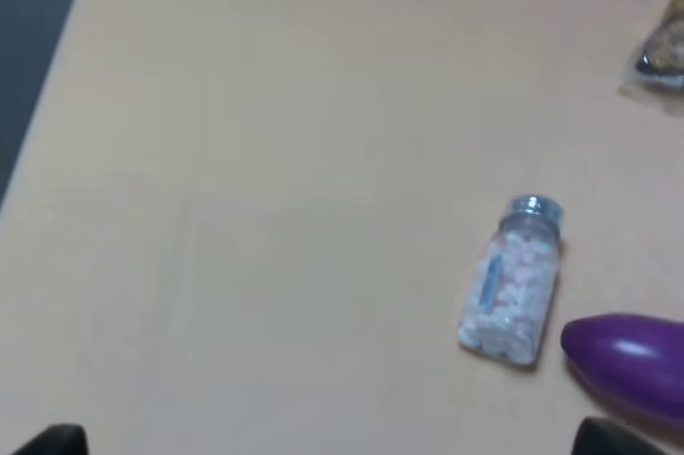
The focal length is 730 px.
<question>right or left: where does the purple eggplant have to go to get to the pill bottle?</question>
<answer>left</answer>
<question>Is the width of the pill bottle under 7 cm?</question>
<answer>yes</answer>
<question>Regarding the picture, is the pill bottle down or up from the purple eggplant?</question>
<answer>up</answer>
